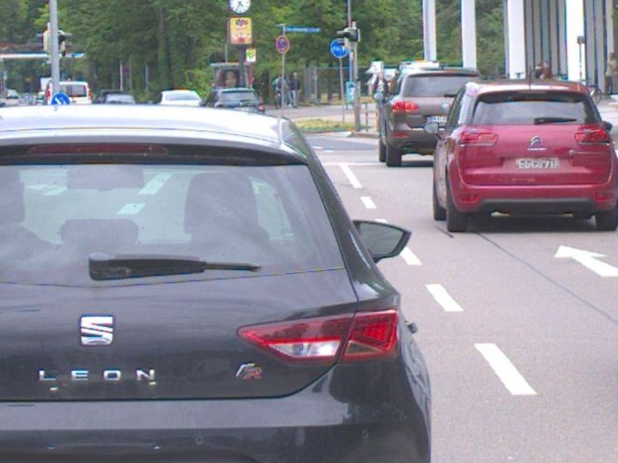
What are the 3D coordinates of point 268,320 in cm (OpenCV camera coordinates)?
(-9, 21, 761)

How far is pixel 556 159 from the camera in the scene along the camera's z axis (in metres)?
32.3

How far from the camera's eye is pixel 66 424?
7.36 meters

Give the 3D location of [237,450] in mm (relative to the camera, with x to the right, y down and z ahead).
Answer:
(-167, 504, 7423)

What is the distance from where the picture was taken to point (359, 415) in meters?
7.44

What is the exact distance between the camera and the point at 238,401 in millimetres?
7414

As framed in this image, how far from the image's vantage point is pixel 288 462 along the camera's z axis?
750cm

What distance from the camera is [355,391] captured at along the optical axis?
7.44 metres

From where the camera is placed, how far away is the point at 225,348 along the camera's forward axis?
739 cm

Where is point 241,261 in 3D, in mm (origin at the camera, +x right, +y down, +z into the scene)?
(-158, 71, 7538)

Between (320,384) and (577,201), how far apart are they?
25071mm

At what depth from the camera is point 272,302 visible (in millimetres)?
7444

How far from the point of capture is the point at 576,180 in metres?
32.4

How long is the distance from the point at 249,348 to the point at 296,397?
17 centimetres
